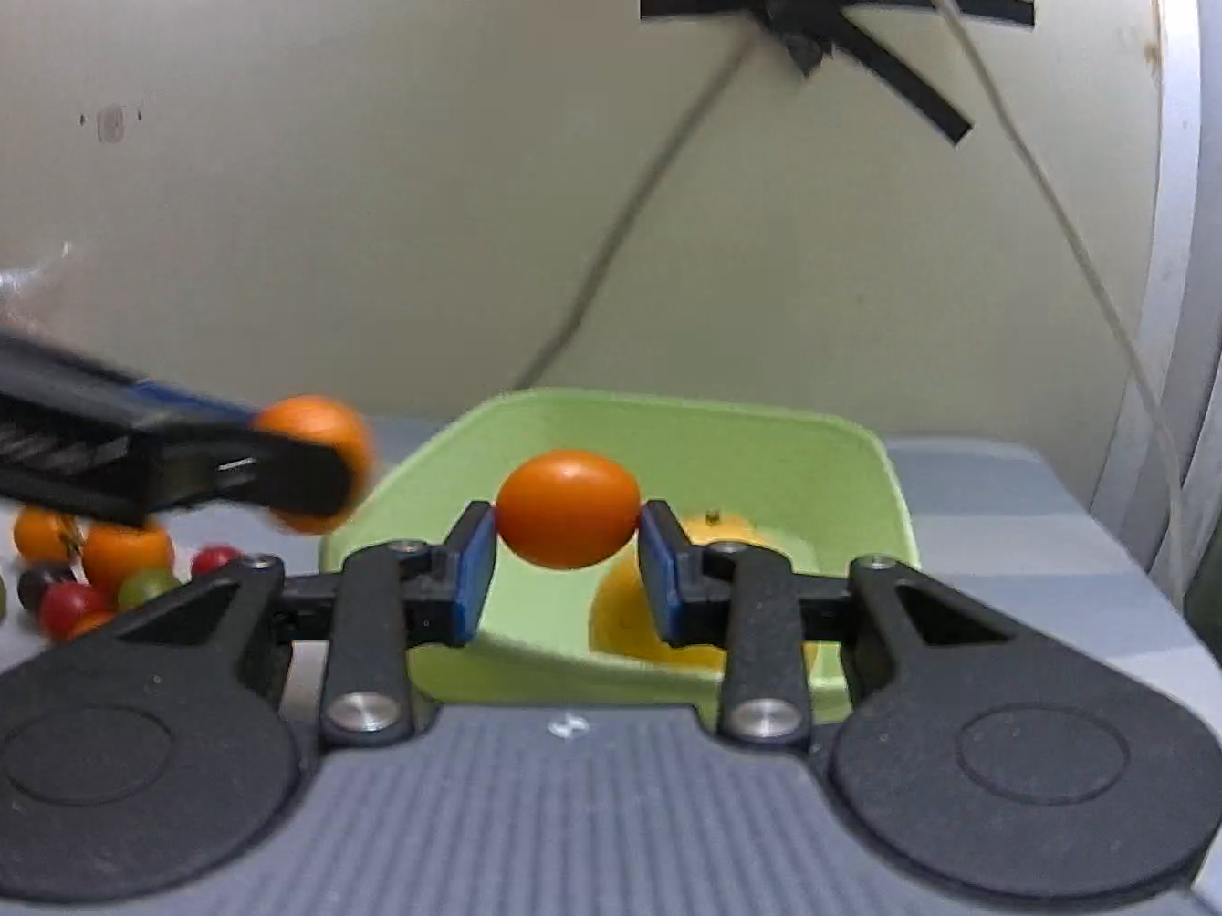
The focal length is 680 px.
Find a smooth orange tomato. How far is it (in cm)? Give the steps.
Pixel: (568, 510)
Opposite edges: (568, 450), (568, 568)
Size in the image = 568 - 450 = 118 px
Real size: about 2.6 cm
Distance from the camera = focal length * real size / size in the image = 680 * 2.6 / 118 = 15.0 cm
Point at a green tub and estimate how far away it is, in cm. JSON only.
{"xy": [816, 481], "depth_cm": 27.9}
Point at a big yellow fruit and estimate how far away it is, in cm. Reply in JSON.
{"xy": [623, 629], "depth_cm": 17.0}
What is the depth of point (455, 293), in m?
0.42
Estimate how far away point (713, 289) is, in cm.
38.8
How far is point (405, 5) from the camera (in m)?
0.37
